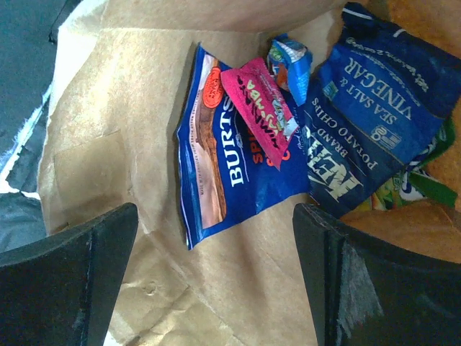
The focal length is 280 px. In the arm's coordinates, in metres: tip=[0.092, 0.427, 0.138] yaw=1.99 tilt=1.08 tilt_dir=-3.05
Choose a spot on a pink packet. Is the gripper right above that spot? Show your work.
Pink packet: at (250, 86)
Where the gripper would land: (175, 206)
Error right in the image: about 0.070 m
Error up in the image: about 0.105 m
Image right, in the arm's axes = (cos(yaw), sin(yaw)) = (cos(1.99), sin(1.99)) = (-0.407, 0.913)
Image up, in the arm's axes = (-sin(yaw), cos(yaw)) = (-0.913, -0.407)
Move = error right * image right + error up * image up = 0.070 * (-0.407, 0.913) + 0.105 * (-0.913, -0.407) = (-0.124, 0.021) m
New position = tip + move = (0.092, 0.427) + (-0.124, 0.021) = (-0.032, 0.448) m
Length of the move = sqrt((-0.124)^2 + 0.021^2) = 0.126 m
Lined up (within 0.02 m)? 0.126 >= 0.02, so no
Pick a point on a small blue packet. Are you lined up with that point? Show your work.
Small blue packet: at (289, 58)
Where the gripper would land: (175, 206)
Error right in the image: about 0.104 m
Error up in the image: about 0.135 m
Image right, in the arm's axes = (cos(yaw), sin(yaw)) = (cos(1.99), sin(1.99)) = (-0.407, 0.913)
Image up, in the arm's axes = (-sin(yaw), cos(yaw)) = (-0.913, -0.407)
Move = error right * image right + error up * image up = 0.104 * (-0.407, 0.913) + 0.135 * (-0.913, -0.407) = (-0.166, 0.040) m
New position = tip + move = (0.092, 0.427) + (-0.166, 0.040) = (-0.074, 0.467) m
Length of the move = sqrt((-0.166)^2 + 0.040^2) = 0.171 m
Lined up (within 0.02 m)? 0.171 >= 0.02, so no
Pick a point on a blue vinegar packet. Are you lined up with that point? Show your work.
Blue vinegar packet: at (383, 94)
Where the gripper would land: (175, 206)
Error right in the image: about 0.200 m
Error up in the image: about 0.111 m
Image right, in the arm's axes = (cos(yaw), sin(yaw)) = (cos(1.99), sin(1.99)) = (-0.407, 0.913)
Image up, in the arm's axes = (-sin(yaw), cos(yaw)) = (-0.913, -0.407)
Move = error right * image right + error up * image up = 0.200 * (-0.407, 0.913) + 0.111 * (-0.913, -0.407) = (-0.183, 0.137) m
New position = tip + move = (0.092, 0.427) + (-0.183, 0.137) = (-0.091, 0.564) m
Length of the move = sqrt((-0.183)^2 + 0.137^2) = 0.229 m
Lined up (within 0.02 m)? 0.229 >= 0.02, so no
